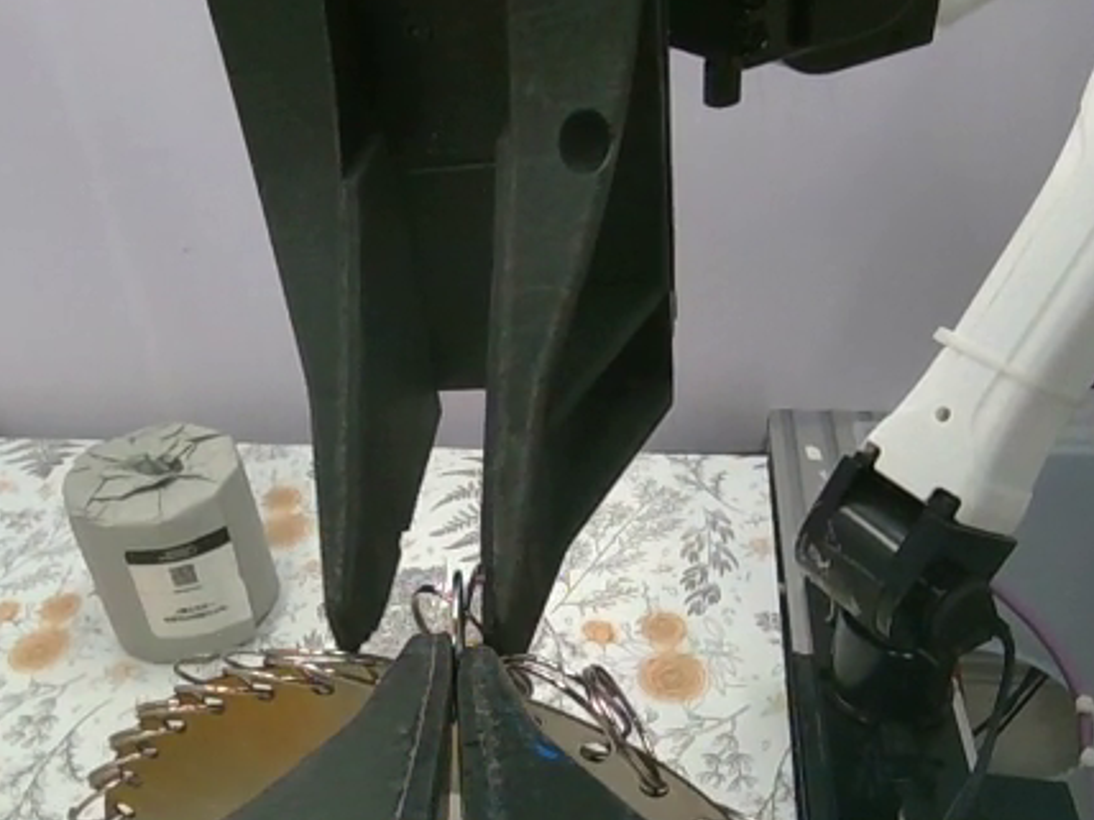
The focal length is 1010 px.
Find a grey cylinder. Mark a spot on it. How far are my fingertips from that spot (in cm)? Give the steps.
Where the fingertips would meet: at (453, 661), depth: about 14.9 cm
Grey cylinder: at (162, 504), depth: about 57.3 cm
Ahead = object depth - fingertip depth = 57.3 - 14.9 = 42.4 cm
Right of the fingertips: about -17.1 cm
Down from the fingertips: about -3.9 cm
Distance = sqrt(ahead^2 + right^2 + down^2) = sqrt(42.4^2 + (-17.1)^2 + (-3.9)^2) = 45.9 cm
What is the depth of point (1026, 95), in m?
0.617
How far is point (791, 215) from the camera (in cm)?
69.0
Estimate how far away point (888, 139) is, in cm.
64.8
